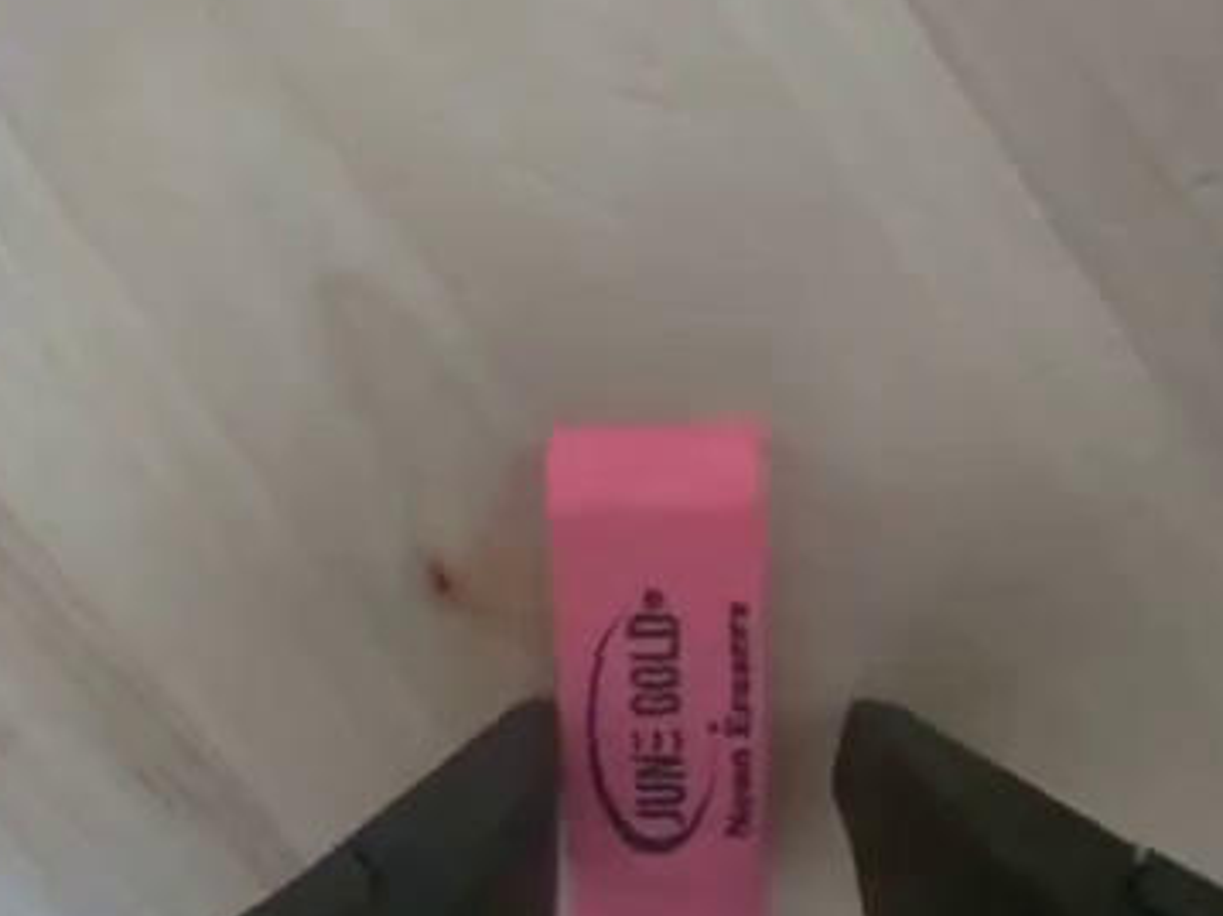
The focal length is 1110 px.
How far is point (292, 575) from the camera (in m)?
0.093
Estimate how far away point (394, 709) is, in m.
0.096
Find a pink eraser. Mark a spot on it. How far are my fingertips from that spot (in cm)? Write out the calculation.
Where the fingertips would meet: pixel (711, 748), depth ≈ 10.9 cm
Pink eraser: pixel (661, 733), depth ≈ 9.0 cm
Ahead = object depth - fingertip depth = 9.0 - 10.9 = -1.9 cm
Right of the fingertips ≈ -0.6 cm
Down from the fingertips ≈ -0.4 cm
Distance = √(ahead² + right² + down²) = √((-1.9)² + (-0.6)² + (-0.4)²) = 2.0 cm
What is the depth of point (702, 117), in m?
0.085
